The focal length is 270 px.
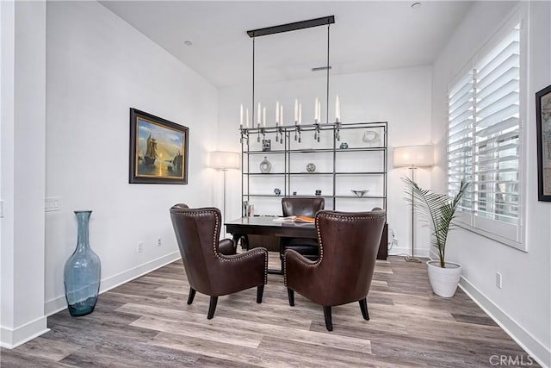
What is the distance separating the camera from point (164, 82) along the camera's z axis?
3.83m

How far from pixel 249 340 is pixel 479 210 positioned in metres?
2.43

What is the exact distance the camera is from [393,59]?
4.08 metres

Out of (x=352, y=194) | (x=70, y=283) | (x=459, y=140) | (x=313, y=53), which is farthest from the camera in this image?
(x=352, y=194)

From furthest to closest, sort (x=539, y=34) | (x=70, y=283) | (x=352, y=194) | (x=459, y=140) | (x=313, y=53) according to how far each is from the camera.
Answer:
(x=352, y=194) > (x=313, y=53) > (x=459, y=140) > (x=70, y=283) > (x=539, y=34)

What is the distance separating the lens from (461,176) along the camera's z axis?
121 inches

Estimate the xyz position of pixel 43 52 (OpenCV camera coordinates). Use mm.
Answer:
(-1788, -1015, 2062)

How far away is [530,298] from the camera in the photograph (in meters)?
1.86

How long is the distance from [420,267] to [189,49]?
14.6ft

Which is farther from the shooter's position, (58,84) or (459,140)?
(459,140)

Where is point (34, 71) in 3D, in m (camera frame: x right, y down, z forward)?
(-1.80, -0.84, 2.00)

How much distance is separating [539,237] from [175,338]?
8.68 feet

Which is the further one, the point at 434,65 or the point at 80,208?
the point at 434,65

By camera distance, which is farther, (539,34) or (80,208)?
(80,208)

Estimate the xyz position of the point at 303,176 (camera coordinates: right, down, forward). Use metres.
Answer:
(0.51, -0.14, 4.88)

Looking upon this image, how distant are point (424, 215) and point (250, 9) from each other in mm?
3837

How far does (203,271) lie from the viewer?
2264 mm

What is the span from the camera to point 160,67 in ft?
12.3

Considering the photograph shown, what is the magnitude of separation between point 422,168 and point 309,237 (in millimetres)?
2739

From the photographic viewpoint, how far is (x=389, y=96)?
178 inches

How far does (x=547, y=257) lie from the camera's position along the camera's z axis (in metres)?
1.70

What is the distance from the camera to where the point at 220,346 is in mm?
1904

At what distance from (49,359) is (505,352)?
3068 millimetres
